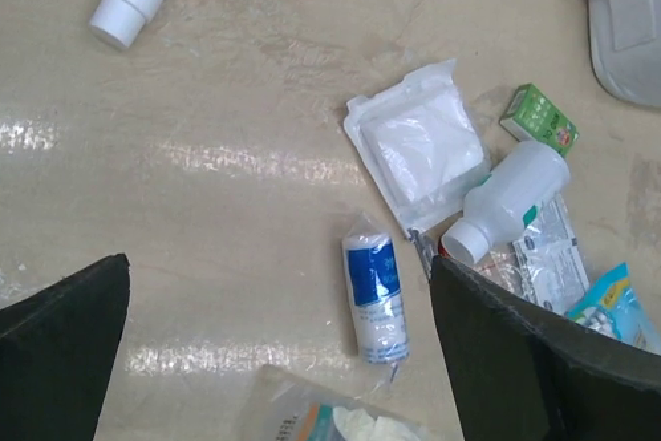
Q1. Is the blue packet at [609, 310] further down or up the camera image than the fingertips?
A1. The blue packet at [609, 310] is further down in the camera image.

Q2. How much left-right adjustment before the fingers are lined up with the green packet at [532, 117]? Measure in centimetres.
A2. 18.1 cm right.

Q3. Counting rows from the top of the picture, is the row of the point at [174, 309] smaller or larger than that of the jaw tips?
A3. The row number is larger for the point at [174, 309].

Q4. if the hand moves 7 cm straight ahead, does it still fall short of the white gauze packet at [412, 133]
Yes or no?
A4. Yes.

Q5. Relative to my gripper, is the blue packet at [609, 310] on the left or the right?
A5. Going by the photo, right.

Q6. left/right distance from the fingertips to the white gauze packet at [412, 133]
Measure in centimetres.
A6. About 8.0 cm right.

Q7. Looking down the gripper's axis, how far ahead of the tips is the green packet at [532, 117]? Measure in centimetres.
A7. 21.3 cm along the approach axis.

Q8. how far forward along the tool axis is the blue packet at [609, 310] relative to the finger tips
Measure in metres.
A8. 0.109 m forward.

